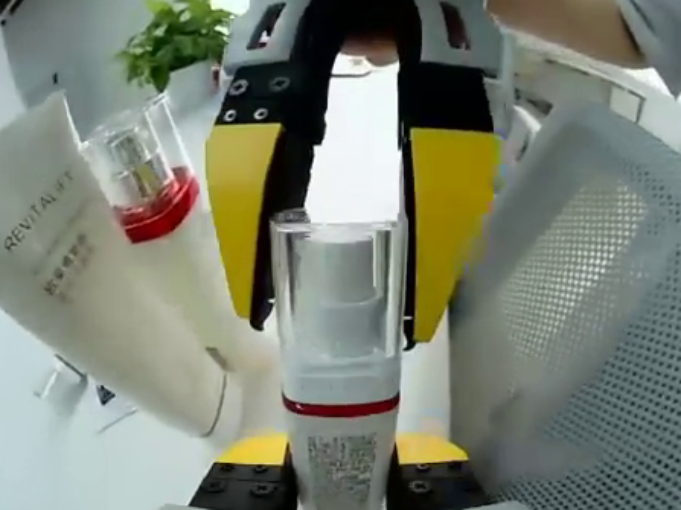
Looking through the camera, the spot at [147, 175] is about 104 millimetres away.
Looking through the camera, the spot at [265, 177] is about 70 millimetres away.
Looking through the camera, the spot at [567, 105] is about 146 millimetres away.
